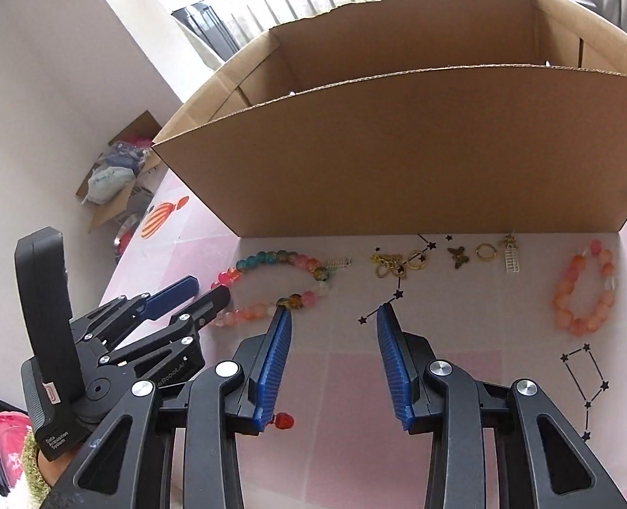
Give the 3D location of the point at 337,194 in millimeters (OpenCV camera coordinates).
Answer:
(12, -31, 145)

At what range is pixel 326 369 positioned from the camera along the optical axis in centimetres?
14.2

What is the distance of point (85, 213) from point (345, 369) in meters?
1.280

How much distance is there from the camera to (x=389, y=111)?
0.092 meters

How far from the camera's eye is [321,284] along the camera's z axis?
0.170 meters

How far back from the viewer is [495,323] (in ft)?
0.378

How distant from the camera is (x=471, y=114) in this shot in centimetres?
8.0

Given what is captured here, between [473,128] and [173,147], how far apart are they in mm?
147

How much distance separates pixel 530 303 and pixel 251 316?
0.161 m

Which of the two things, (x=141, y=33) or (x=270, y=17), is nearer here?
(x=141, y=33)

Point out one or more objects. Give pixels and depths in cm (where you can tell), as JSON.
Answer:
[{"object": "orange bead bracelet", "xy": [585, 294]}, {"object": "butterfly charm", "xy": [458, 256], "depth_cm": 14.1}, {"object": "box", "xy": [422, 145], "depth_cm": 10.2}]

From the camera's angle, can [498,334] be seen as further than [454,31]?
No

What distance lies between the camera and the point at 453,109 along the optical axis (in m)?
0.082

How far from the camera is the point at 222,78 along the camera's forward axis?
0.613ft

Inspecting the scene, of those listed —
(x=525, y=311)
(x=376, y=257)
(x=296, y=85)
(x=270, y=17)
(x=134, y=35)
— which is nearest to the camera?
(x=525, y=311)

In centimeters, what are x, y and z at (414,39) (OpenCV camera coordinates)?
(9.4, -20.8, 21.0)

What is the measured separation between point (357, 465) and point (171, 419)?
9.0 cm

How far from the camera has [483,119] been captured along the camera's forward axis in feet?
0.264
